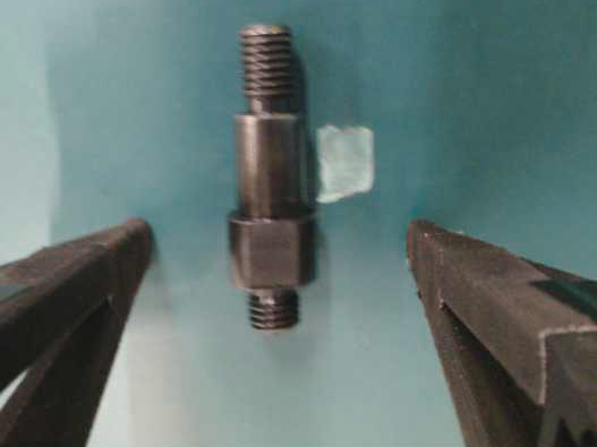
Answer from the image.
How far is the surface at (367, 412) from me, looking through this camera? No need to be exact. 18 cm.
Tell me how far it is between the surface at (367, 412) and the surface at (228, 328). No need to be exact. 4 cm.
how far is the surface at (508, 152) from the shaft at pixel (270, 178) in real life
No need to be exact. 5 cm.
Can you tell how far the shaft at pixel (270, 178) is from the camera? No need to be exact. 15 cm.
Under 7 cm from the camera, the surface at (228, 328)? No.
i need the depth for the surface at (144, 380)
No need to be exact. 17 cm.
